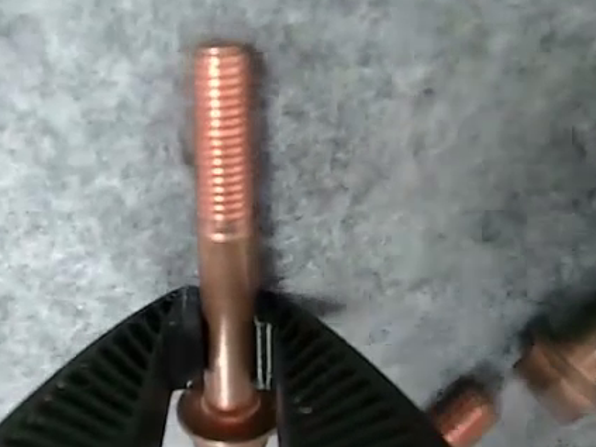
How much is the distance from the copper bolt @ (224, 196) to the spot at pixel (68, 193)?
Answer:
About 2.8 cm.
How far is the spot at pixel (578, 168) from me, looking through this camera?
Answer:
About 11.3 cm.
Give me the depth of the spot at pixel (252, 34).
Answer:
About 9.7 cm.
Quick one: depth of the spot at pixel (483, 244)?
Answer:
About 11.9 cm.
